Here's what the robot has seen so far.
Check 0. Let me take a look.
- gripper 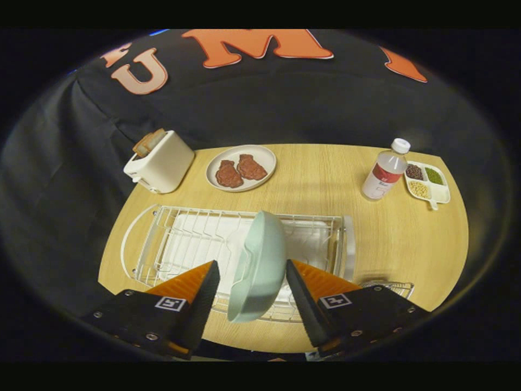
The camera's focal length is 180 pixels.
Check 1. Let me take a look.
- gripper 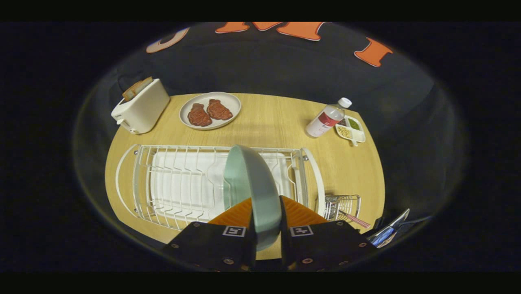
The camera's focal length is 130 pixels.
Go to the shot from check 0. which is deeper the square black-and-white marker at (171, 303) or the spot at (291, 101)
the spot at (291, 101)
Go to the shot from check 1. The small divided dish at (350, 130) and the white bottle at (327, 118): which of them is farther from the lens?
the small divided dish
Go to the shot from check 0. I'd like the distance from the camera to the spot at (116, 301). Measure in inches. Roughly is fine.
approx. 2 inches
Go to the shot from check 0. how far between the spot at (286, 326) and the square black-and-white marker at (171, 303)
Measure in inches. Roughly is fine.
approx. 11 inches
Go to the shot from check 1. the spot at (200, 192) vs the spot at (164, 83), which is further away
the spot at (164, 83)
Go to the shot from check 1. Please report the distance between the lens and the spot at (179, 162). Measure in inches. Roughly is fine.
approx. 12 inches
